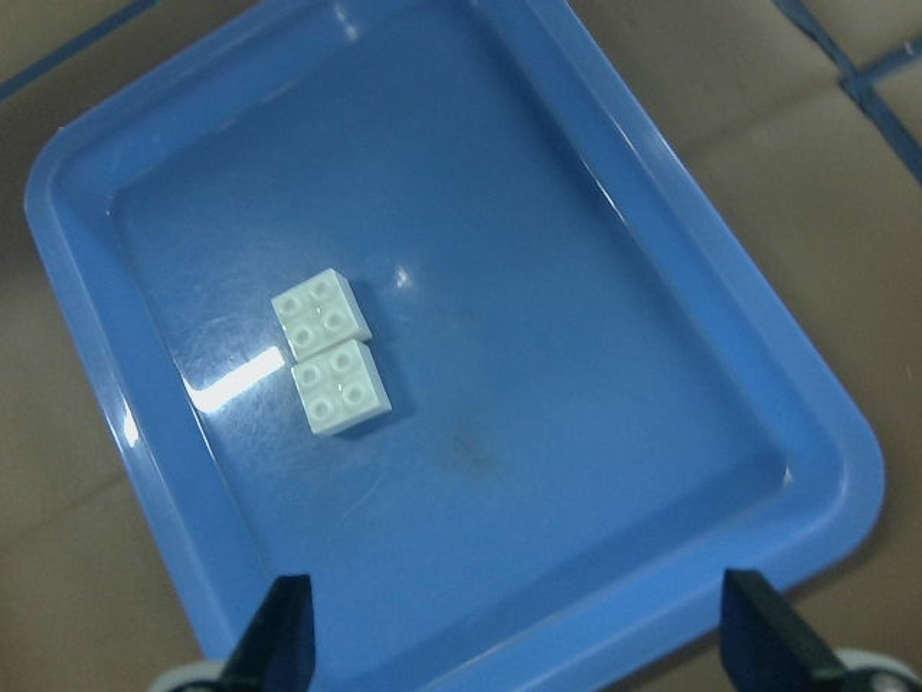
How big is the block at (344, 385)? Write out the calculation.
Actual size ≈ 3.4 cm
Edges: (303, 403), (376, 372)
Size in the image = √((376 - 303)² + (403 - 372)²) = 79 px
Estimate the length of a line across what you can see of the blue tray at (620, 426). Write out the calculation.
Actual size ≈ 26.2 cm
Edges: (141, 502), (703, 199)
Size in the image = √((703 - 141)² + (502 - 199)²) = 638 px
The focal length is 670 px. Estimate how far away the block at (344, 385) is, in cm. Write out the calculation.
Distance from the camera = focal length × actual size / size in the image = 670 × 3.4 / 79 = 28.8 cm
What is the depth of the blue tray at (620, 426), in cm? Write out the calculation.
Distance from the camera = focal length × actual size / size in the image = 670 × 26.2 / 638 = 27.5 cm
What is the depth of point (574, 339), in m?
0.293
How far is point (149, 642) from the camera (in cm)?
30.4
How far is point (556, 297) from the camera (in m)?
0.298
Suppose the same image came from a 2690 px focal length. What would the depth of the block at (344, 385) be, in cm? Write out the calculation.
Distance from the camera = focal length × actual size / size in the image = 2690 × 3.4 / 79 = 115.8 cm
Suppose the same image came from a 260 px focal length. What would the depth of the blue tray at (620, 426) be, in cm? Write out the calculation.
Distance from the camera = focal length × actual size / size in the image = 260 × 26.2 / 638 = 10.7 cm
